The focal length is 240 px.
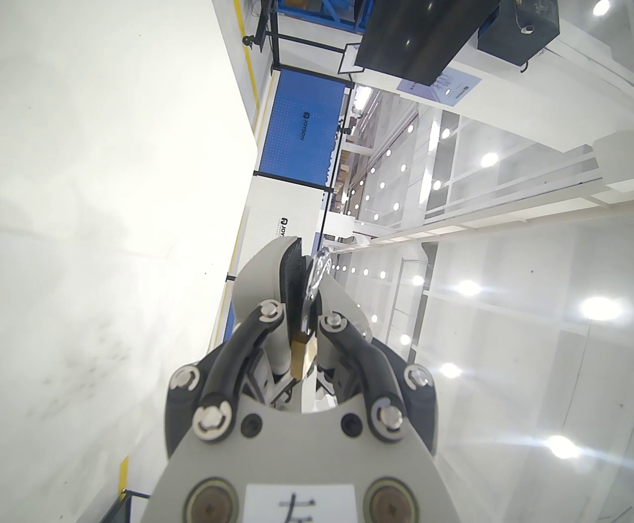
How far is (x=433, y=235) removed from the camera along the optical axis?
25.889 feet

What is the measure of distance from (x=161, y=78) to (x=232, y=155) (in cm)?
24.3

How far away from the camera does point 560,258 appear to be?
4898 mm

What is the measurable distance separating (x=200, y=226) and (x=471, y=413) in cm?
822.9

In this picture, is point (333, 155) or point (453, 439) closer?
point (333, 155)

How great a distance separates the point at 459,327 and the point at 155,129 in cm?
816.9

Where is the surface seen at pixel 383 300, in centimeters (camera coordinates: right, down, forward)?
(291.7, 146.9, 908.5)

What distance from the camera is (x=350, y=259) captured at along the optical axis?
35.034 feet

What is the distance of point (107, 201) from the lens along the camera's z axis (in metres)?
0.18

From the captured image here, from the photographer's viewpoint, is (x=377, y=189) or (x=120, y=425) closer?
(x=120, y=425)

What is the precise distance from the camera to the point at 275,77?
3.08 m

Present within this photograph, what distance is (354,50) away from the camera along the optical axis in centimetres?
228.8

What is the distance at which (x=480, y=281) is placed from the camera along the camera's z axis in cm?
646.2

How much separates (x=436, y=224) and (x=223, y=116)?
8005 mm

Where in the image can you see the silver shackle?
(317, 276)

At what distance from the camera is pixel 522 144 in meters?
5.12

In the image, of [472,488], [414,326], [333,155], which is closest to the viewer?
[333,155]

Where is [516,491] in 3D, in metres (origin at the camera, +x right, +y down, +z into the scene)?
(4.858, 5.323, 4.767)
